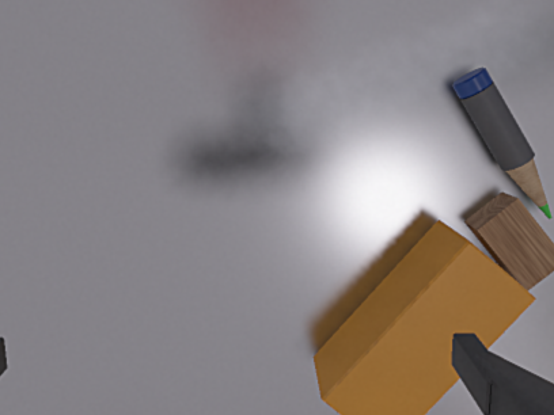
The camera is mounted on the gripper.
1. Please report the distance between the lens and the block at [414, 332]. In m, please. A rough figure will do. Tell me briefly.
Somewhere near 0.26 meters.
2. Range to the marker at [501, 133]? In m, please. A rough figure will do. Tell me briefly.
The camera is 0.27 meters from the marker at [501, 133].
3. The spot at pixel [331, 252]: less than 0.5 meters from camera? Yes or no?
yes
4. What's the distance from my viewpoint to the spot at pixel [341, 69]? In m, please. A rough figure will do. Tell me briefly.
It's 0.27 meters away.
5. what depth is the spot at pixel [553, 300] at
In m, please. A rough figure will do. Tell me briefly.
0.31 meters from the camera.
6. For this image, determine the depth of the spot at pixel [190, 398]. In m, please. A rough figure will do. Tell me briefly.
0.31 meters, roughly.
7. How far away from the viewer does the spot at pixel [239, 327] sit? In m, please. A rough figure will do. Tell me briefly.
About 0.30 meters.
